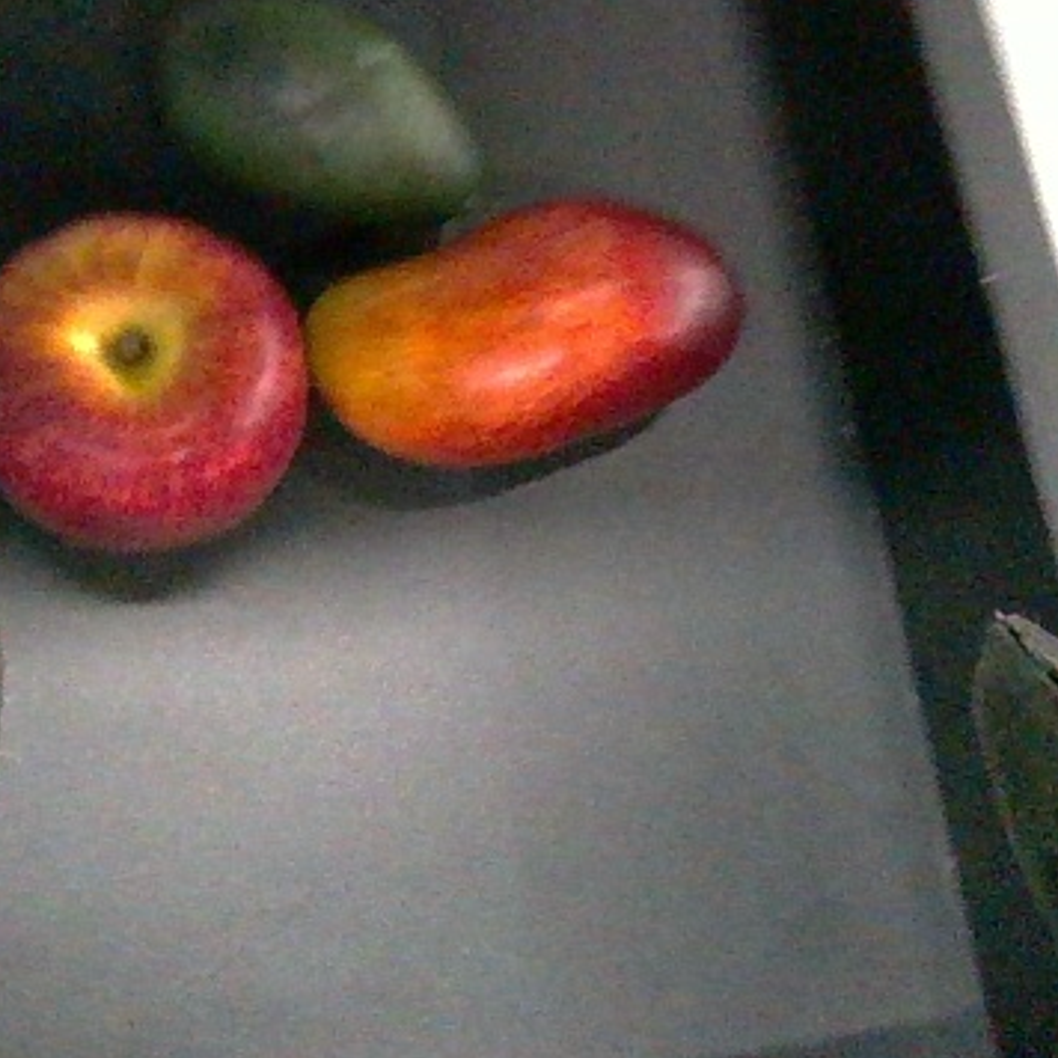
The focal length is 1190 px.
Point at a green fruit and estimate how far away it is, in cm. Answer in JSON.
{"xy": [292, 93], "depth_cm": 30.8}
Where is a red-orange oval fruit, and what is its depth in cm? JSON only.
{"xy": [572, 316], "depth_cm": 30.1}
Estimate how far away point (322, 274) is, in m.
0.341
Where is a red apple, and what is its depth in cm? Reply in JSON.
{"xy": [135, 361], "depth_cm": 26.2}
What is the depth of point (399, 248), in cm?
34.5
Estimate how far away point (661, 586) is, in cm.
33.6
